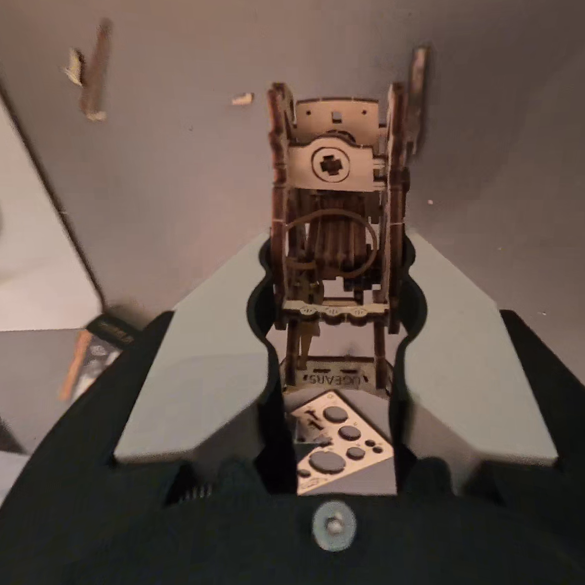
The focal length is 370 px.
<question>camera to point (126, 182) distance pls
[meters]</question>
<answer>0.247 m</answer>
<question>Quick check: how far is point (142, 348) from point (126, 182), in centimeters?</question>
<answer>19.4 cm</answer>
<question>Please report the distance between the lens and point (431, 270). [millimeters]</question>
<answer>101 mm</answer>
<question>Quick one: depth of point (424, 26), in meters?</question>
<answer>0.163 m</answer>
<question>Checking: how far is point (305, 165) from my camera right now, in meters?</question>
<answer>0.117 m</answer>
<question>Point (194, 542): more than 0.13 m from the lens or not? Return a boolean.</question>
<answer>false</answer>
